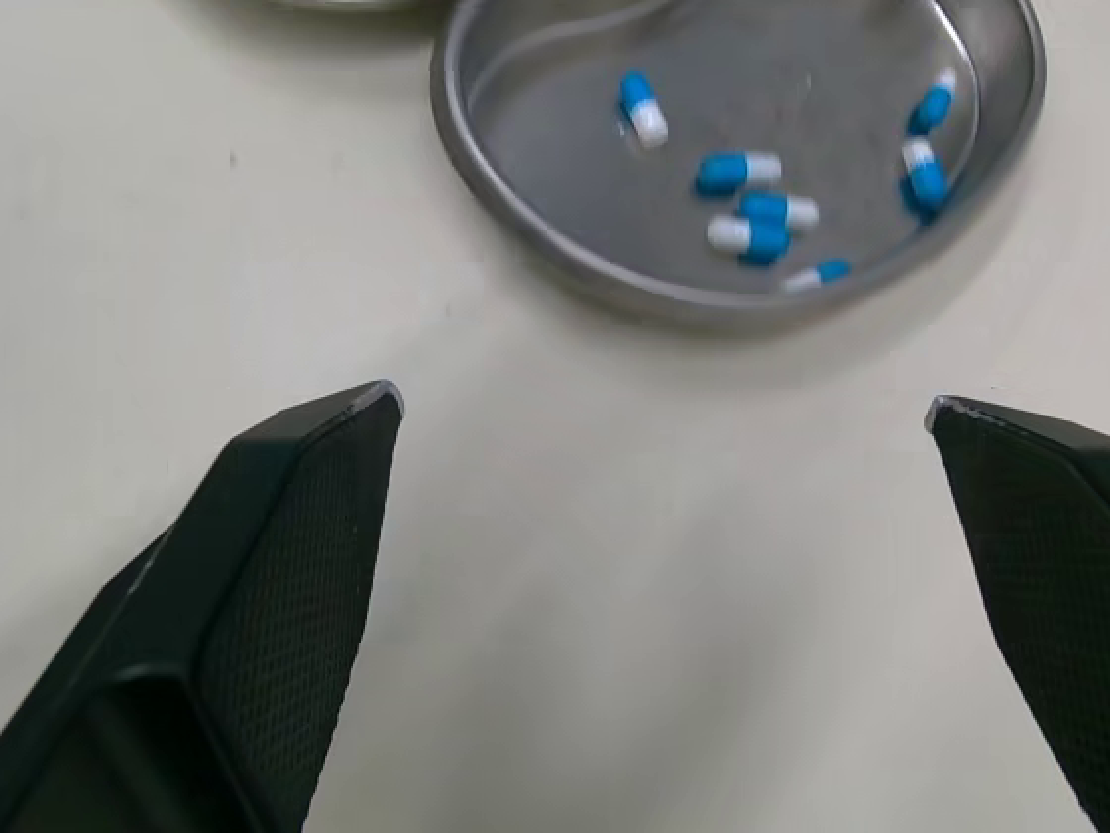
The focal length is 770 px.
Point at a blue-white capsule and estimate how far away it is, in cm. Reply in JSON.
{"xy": [639, 104], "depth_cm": 19.7}
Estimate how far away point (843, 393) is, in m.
0.181
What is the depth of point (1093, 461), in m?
0.073
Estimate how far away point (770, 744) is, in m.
0.141
